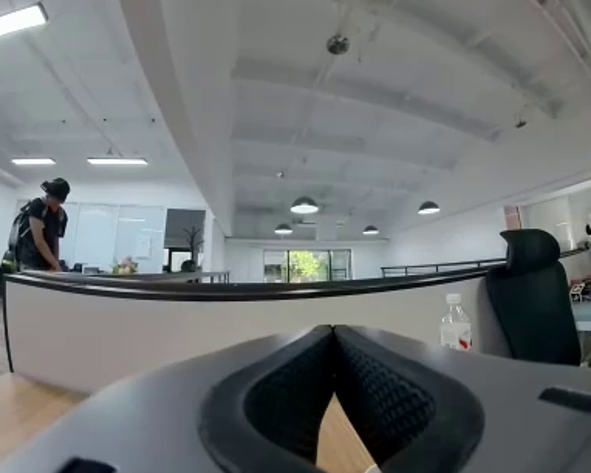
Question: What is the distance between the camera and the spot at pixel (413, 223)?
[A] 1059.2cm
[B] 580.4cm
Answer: [B] 580.4cm

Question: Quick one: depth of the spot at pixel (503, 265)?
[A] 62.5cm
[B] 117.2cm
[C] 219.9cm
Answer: [A] 62.5cm

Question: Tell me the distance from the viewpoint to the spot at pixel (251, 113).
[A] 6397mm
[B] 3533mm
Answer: [B] 3533mm

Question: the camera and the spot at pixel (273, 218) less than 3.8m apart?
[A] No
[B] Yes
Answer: [A] No

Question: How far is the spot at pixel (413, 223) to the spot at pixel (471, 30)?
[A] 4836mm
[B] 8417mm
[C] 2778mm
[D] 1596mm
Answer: [A] 4836mm

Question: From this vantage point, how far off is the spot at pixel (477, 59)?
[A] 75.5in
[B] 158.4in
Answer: [A] 75.5in

